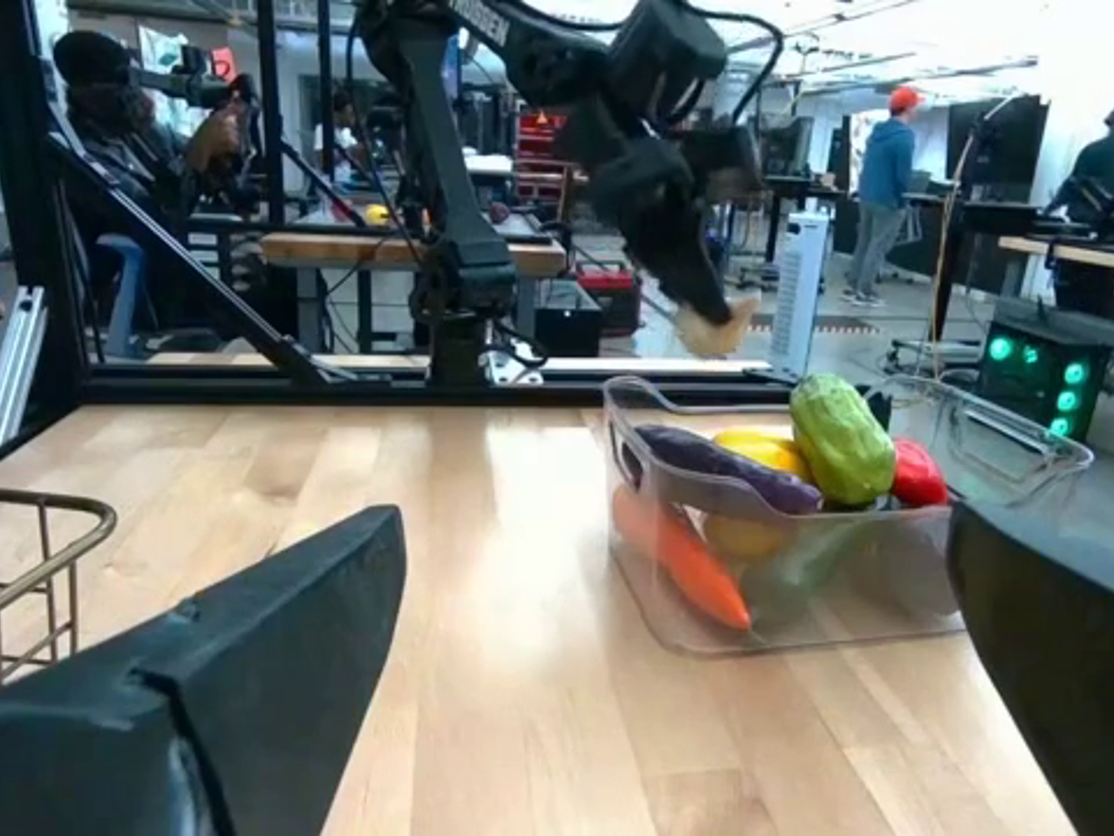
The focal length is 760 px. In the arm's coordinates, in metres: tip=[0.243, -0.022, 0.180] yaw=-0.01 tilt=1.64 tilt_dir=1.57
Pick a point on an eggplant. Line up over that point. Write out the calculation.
Eggplant: pixel (678, 440)
Where the gripper would land: below the image
Error right in the image ≈ 0.047 m
Error up in the image ≈ 0.331 m
Image right, in the arm's axes = (cos(yaw), sin(yaw)) = (cos(-0.01), sin(-0.01)) = (1.000, -0.010)
Image up, in the arm's axes = (-sin(yaw), cos(yaw)) = (0.010, 1.000)
Move = error right × image right + error up × image up = 0.047 × (1.000, -0.010) + 0.331 × (0.010, 1.000) = (0.050, 0.331) m
New position = tip + move = (0.243, -0.022) + (0.050, 0.331) = (0.293, 0.309) m
Length of the move = √(0.050² + 0.331²) = 0.335 m
Lined up already (within 0.02 m)? 0.335 ≥ 0.02, so no
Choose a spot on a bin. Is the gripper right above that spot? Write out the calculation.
Bin: pixel (757, 579)
Where the gripper would land: below the image
Error right in the image ≈ 0.085 m
Error up in the image ≈ 0.254 m
Image right, in the arm's axes = (cos(yaw), sin(yaw)) = (cos(-0.01), sin(-0.01)) = (1.000, -0.010)
Image up, in the arm's axes = (-sin(yaw), cos(yaw)) = (0.010, 1.000)
Move = error right × image right + error up × image up = 0.085 × (1.000, -0.010) + 0.254 × (0.010, 1.000) = (0.088, 0.253) m
New position = tip + move = (0.243, -0.022) + (0.088, 0.253) = (0.331, 0.231) m
Length of the move = √(0.088² + 0.253²) = 0.268 m
Lined up (within 0.02 m)? 0.268 ≥ 0.02, so no
